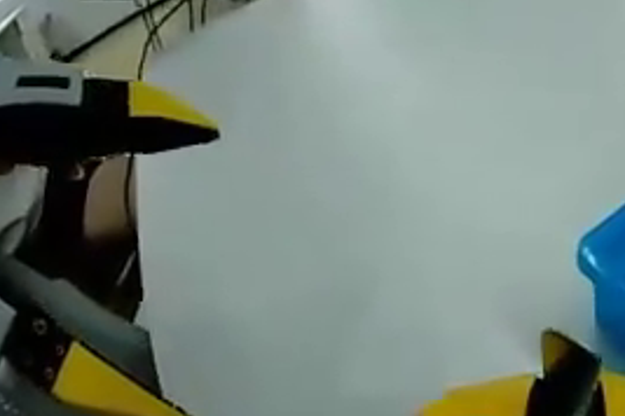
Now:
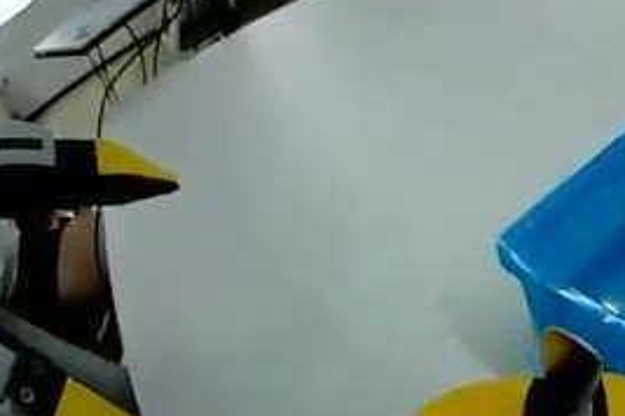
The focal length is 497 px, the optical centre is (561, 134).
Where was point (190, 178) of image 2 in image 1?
[234, 131]
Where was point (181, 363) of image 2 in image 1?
[208, 334]
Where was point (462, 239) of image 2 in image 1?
[526, 233]
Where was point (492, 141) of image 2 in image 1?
[561, 127]
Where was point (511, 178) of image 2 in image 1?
[580, 170]
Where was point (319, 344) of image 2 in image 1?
[363, 330]
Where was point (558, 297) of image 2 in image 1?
out of view
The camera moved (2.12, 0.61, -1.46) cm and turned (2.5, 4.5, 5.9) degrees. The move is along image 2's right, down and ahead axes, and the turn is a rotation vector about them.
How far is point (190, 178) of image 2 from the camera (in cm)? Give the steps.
Same point in image 1: (234, 131)
Lens distortion: too large to triangulate
Estimated depth: about 31.8 cm
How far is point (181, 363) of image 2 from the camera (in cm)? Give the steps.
Same point in image 1: (208, 334)
Lens distortion: too large to triangulate
Estimated depth: about 18.8 cm
